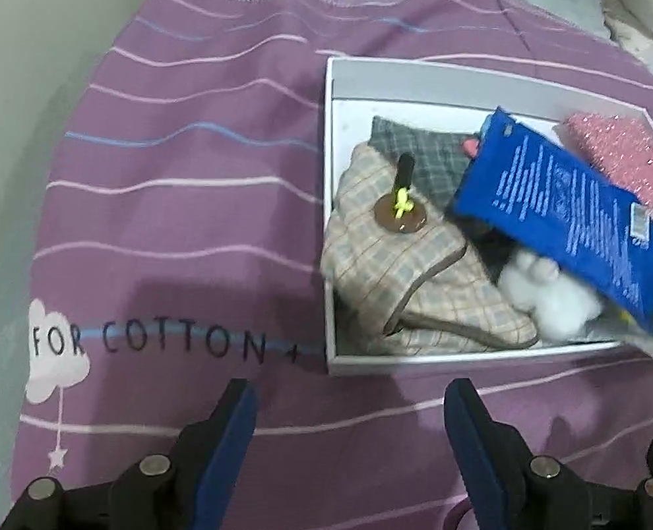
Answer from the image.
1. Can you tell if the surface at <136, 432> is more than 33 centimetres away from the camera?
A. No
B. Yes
A
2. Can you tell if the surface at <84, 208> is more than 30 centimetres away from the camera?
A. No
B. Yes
A
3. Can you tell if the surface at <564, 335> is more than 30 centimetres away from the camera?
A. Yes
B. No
B
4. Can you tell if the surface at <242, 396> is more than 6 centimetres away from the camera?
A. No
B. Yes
B
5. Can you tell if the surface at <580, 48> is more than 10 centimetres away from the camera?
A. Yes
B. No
A
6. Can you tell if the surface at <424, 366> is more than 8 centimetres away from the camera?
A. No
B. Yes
B
